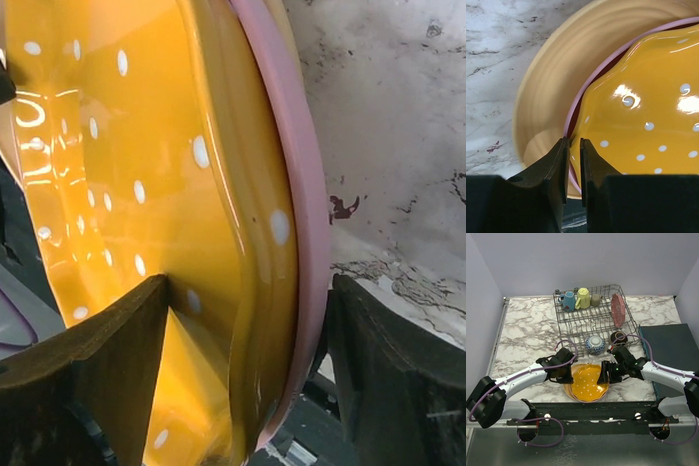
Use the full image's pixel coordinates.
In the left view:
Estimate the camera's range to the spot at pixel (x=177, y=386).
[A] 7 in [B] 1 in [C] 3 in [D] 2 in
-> A
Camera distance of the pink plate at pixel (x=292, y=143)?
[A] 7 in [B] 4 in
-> B
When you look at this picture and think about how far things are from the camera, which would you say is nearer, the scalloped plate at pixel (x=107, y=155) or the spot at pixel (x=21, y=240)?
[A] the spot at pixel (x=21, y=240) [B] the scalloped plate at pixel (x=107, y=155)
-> B
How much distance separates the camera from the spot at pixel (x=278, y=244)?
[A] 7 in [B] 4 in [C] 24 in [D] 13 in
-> B
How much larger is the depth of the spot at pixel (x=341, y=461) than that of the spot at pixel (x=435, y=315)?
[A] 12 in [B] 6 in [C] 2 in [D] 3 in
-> D
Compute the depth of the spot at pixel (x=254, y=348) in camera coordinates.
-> 4 in
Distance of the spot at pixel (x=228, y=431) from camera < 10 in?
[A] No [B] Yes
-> B
